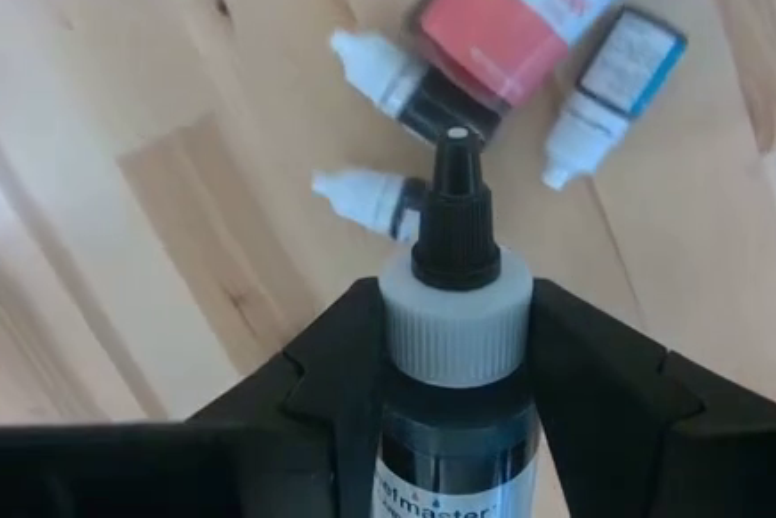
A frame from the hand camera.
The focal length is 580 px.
Q: What's the grasp width for the white cap seen at [387, 72]?
A: 1.4 cm
Q: To grasp the bottle seen at [629, 70], what opening width is needed?
A: 1.6 cm
Q: If you measured the white cap seen at [387, 72] with a tape, what would you get along its longest side?
A: 2.6 cm
Q: What's the physical length of the bottle seen at [629, 70]?
A: 4.8 cm
